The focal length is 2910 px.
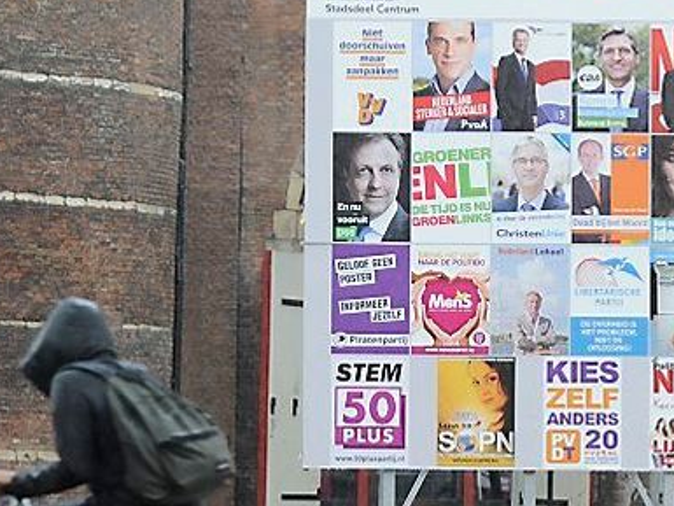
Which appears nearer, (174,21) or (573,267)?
(573,267)

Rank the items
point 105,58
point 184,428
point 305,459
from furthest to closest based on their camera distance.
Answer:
1. point 105,58
2. point 305,459
3. point 184,428

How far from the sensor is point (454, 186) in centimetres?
1883

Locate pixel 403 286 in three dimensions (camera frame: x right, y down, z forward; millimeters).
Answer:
(430, 215, 18780)

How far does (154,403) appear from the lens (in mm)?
8931

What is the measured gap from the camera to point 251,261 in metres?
34.4

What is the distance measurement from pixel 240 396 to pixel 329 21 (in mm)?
15727

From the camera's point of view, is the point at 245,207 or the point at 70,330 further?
the point at 245,207

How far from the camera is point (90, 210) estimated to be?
32.1 m

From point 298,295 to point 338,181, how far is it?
1525 centimetres

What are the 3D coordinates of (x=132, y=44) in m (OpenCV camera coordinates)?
(-2.29, -2.33, 32.50)

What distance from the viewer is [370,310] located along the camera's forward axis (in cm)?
1879

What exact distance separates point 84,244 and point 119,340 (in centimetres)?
119

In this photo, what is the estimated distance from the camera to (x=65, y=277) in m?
31.8

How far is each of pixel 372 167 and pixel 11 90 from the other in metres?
13.4

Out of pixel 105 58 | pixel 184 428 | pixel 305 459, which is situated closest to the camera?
pixel 184 428

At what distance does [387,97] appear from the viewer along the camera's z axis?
18818mm

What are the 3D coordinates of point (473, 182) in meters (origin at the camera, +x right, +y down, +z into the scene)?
(0.89, -0.45, 18.84)

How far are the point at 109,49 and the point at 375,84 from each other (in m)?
13.8

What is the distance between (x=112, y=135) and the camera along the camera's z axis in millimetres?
32326

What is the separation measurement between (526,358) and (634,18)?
91.7 inches

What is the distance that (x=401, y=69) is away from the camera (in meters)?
18.8

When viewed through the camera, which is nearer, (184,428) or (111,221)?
(184,428)
